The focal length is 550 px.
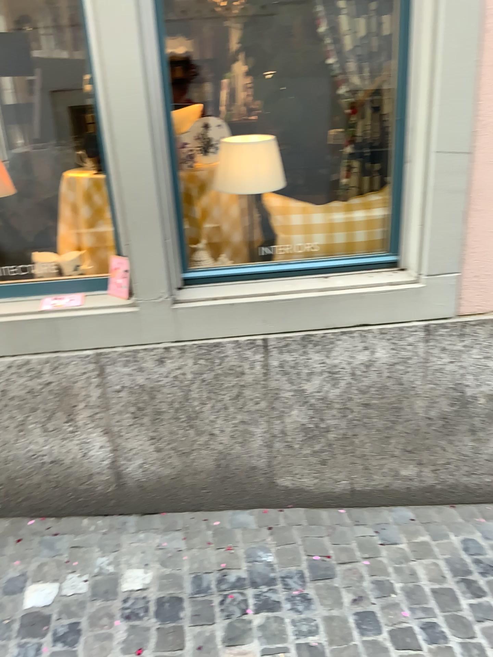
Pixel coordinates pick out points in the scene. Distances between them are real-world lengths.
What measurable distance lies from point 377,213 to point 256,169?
0.51 m

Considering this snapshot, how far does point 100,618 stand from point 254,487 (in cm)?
75

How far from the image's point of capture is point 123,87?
5.81 ft

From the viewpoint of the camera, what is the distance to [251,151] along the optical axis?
207 centimetres

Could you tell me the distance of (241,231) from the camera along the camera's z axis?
7.77 feet

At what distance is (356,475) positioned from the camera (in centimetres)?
228

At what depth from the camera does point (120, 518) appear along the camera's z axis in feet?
7.23

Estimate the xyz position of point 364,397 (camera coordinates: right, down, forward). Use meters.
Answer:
(0.47, 0.30, 2.15)

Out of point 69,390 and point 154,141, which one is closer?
point 154,141

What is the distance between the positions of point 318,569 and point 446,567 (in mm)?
480

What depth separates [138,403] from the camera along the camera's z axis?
2088 mm

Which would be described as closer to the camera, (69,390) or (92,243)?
(69,390)

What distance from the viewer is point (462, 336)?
210 centimetres

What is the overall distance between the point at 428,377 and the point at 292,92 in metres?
1.89

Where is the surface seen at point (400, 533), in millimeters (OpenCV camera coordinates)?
(614, 842, 2172)

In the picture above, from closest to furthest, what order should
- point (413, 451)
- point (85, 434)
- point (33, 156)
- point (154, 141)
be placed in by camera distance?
point (154, 141) → point (85, 434) → point (413, 451) → point (33, 156)

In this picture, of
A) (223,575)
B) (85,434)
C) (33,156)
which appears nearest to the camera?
(223,575)

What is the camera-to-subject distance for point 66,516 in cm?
221

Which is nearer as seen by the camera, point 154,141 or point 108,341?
point 154,141

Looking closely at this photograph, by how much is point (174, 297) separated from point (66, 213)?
795 mm

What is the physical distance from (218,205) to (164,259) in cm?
48

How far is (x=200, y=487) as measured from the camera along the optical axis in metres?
2.24

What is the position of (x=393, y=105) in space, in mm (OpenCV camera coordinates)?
(578, -847, 2150)
